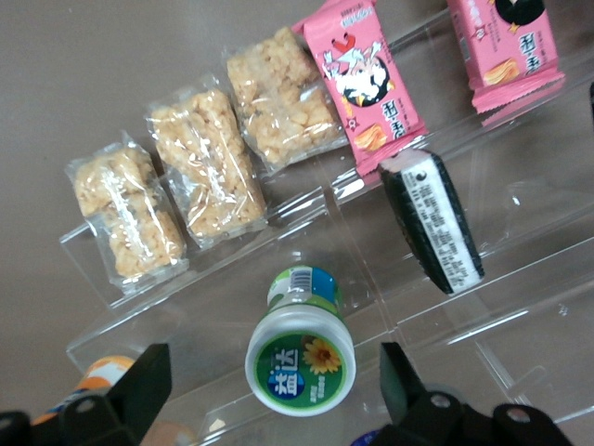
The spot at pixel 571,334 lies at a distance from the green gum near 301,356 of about 313mm.
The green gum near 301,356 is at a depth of 174mm.
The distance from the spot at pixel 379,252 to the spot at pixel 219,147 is 170mm.
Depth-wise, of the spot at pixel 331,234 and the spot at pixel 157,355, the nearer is the spot at pixel 157,355.
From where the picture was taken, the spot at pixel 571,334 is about 342mm away.
